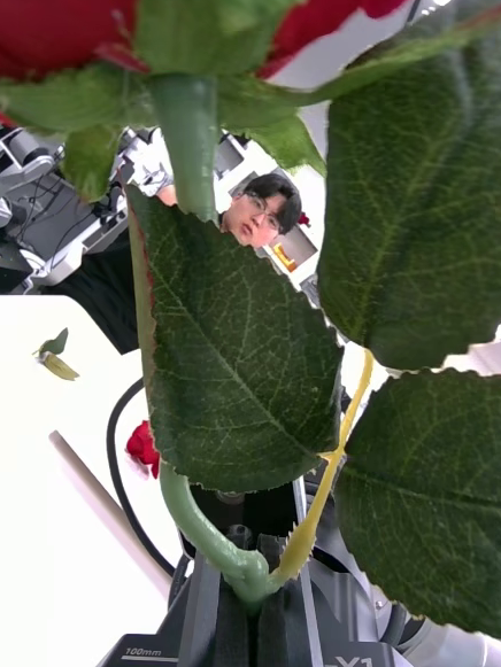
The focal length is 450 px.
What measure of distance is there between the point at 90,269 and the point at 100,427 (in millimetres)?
719

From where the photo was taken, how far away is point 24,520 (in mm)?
473

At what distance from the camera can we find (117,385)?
2.573ft

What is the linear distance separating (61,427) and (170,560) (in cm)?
22.9

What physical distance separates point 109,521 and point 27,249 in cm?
269.8

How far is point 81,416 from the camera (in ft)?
2.239

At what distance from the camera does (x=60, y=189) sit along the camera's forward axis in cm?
382.4

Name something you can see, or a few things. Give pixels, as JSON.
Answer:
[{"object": "red flower", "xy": [49, 2]}]

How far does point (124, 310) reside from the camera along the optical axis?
1.329 meters

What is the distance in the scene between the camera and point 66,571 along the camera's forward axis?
47.4cm

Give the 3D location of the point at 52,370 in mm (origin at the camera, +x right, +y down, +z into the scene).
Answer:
(-318, 59, 724)

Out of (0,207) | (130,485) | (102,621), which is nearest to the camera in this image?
(102,621)

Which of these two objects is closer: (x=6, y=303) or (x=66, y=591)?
(x=66, y=591)

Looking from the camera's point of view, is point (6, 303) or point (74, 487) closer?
point (74, 487)

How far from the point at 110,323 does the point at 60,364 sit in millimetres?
571

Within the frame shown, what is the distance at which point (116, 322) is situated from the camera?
1319mm

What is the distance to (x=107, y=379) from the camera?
0.741m

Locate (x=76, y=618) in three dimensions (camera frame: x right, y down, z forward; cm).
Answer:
(-17.1, 28.1, 44.6)
